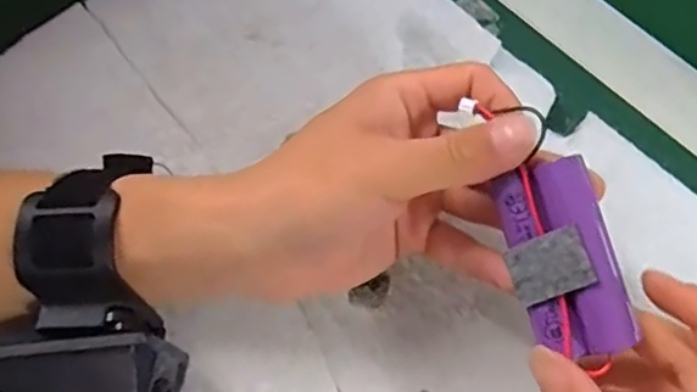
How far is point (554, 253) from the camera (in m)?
0.227
